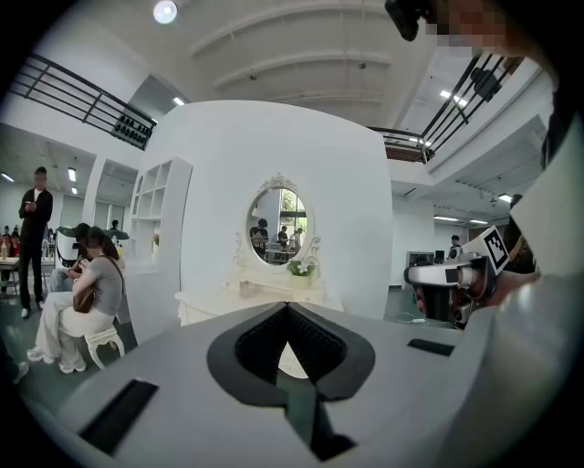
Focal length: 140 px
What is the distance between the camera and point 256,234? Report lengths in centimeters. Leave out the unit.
105.6
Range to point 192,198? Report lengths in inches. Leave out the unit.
50.0
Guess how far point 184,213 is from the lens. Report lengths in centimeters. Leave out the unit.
129.3
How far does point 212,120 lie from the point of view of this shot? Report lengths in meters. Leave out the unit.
1.344
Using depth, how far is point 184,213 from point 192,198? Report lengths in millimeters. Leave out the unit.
195
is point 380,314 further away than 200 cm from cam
No.
